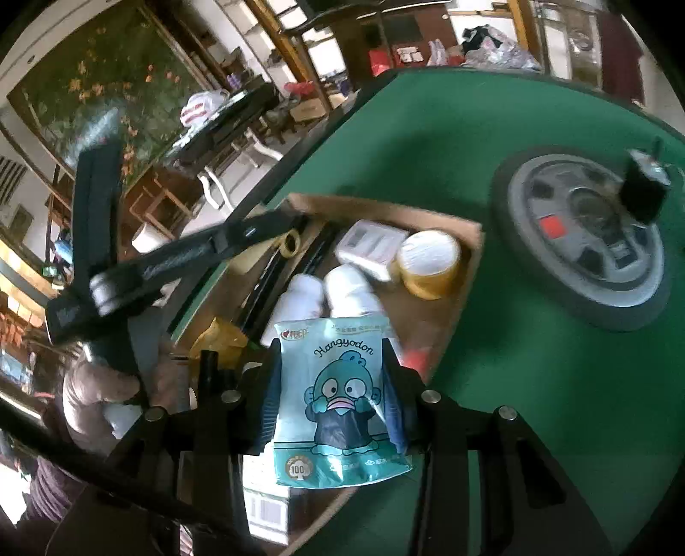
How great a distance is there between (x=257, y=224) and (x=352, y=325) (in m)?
0.077

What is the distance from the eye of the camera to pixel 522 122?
0.230m

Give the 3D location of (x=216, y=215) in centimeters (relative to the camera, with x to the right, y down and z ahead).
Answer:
(-93.1, -55.2, 200.5)

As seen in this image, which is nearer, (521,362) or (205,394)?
(521,362)

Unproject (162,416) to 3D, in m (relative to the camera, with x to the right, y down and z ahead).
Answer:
(-0.053, 0.043, 0.064)

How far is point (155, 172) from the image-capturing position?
1.927 meters

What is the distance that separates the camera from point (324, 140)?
386 mm

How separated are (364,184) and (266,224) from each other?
168 mm

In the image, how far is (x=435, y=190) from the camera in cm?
23.4

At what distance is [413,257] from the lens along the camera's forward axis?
16.6 cm

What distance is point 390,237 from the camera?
18.3 cm

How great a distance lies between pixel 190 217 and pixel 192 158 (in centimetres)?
115.6

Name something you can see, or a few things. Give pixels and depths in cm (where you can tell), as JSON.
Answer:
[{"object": "round grey hub", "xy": [587, 235]}, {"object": "blue Hangyodon pouch", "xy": [338, 406], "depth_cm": 9.6}]

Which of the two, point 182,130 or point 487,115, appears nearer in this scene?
point 487,115

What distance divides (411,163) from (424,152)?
1.05 inches

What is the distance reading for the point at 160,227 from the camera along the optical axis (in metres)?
2.001

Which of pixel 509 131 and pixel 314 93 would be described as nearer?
pixel 509 131

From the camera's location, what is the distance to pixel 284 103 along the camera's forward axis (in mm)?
1462
